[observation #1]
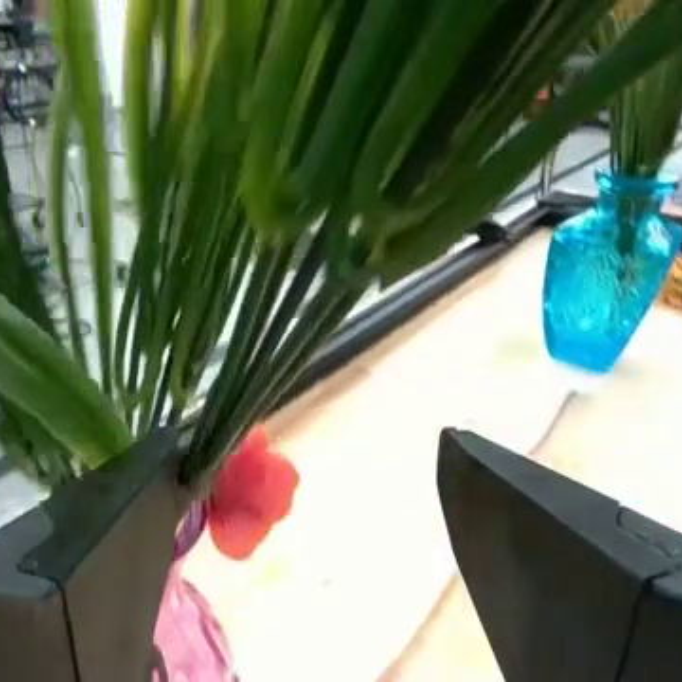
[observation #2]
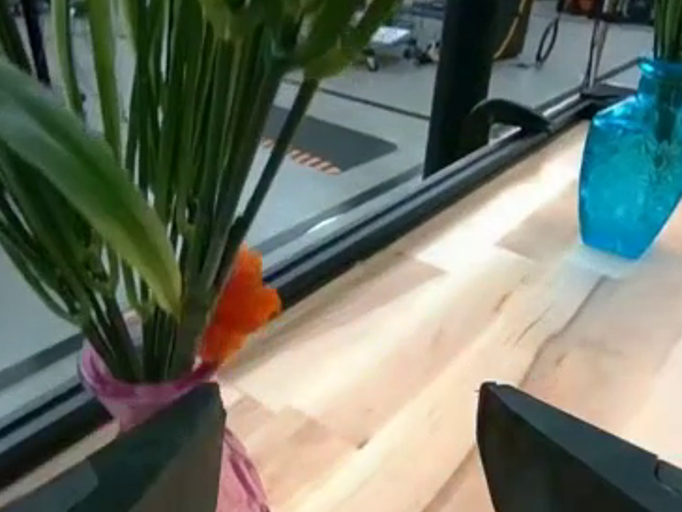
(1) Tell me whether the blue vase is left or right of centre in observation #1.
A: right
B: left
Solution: A
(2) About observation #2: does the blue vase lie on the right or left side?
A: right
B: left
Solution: A
